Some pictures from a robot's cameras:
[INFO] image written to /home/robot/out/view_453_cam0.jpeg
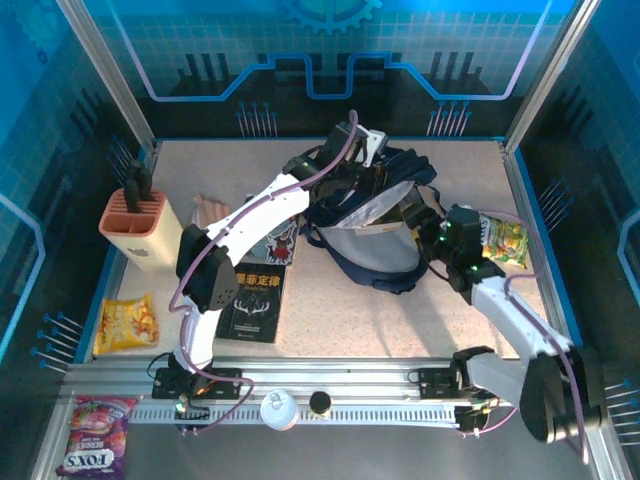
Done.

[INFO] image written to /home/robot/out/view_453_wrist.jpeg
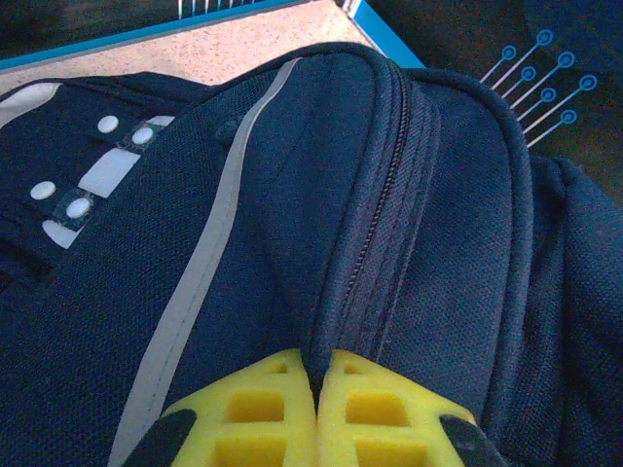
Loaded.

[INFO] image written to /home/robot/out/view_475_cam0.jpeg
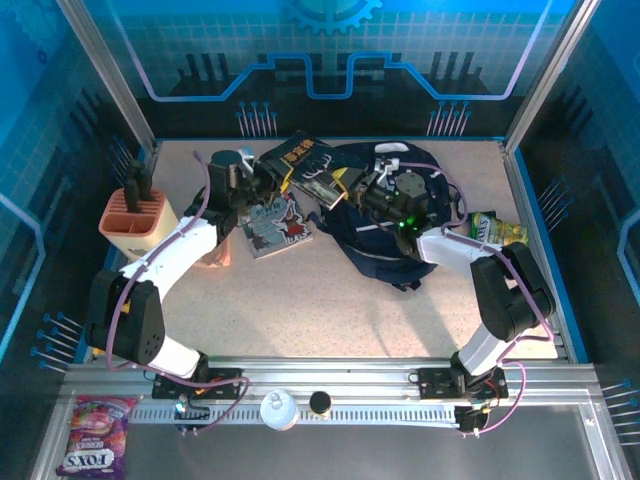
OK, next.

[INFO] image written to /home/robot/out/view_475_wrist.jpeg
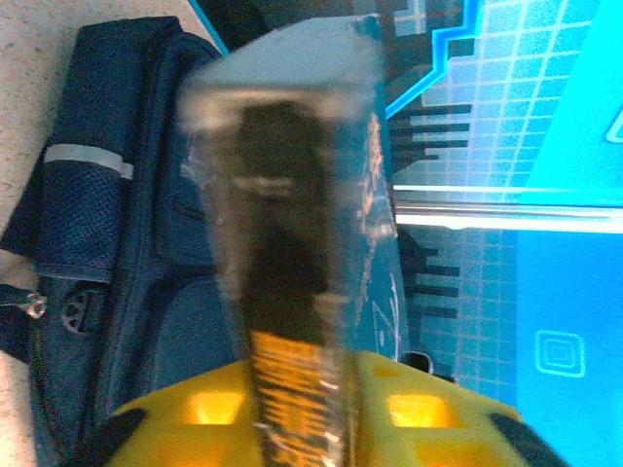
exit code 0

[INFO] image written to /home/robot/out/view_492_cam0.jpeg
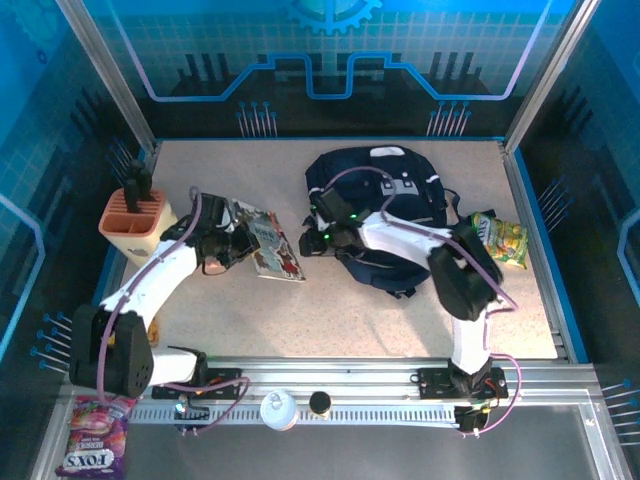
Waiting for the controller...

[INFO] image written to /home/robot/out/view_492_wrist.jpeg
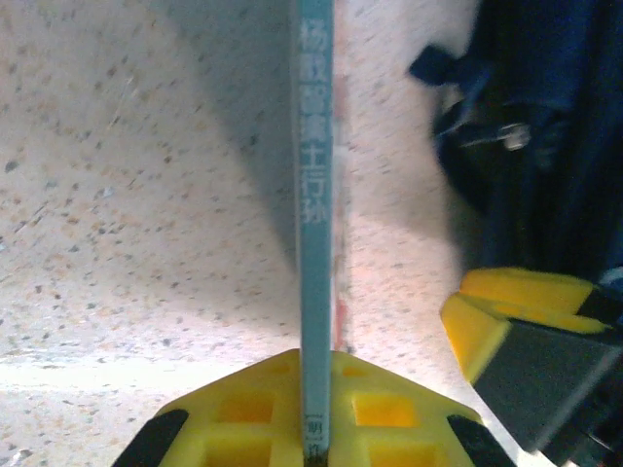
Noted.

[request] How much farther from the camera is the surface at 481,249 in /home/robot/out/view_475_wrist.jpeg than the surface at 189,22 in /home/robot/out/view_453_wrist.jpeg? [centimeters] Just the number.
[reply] 32.6
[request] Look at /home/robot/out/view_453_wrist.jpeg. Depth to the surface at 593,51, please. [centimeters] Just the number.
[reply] 41.9
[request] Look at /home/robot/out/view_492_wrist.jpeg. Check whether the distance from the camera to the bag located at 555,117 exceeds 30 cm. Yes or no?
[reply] No
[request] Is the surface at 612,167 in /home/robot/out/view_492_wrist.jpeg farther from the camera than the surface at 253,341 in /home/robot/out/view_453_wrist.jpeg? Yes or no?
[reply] Yes
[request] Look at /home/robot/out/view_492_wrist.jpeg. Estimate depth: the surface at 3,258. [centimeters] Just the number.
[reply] 13.7
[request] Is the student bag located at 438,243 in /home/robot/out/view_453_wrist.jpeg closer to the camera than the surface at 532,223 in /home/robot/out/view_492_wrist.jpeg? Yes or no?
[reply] Yes
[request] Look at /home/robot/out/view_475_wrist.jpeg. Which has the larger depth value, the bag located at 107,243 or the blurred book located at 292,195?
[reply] bag
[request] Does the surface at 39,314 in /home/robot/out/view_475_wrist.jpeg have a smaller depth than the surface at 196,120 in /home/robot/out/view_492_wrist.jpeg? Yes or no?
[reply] No
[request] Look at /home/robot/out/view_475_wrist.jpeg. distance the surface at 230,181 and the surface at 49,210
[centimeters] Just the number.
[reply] 24.1
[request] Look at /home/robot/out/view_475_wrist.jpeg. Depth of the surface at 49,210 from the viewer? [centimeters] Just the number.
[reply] 23.0
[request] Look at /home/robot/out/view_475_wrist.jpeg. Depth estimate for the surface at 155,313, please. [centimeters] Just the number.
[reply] 27.6
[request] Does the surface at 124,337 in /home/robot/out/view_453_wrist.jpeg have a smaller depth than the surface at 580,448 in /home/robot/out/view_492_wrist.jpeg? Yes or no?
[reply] Yes
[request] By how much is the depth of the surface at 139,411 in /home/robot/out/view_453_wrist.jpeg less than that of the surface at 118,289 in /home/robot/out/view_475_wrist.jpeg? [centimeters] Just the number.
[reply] 15.9
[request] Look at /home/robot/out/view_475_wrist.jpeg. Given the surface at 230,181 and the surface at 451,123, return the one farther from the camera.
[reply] surface at 451,123
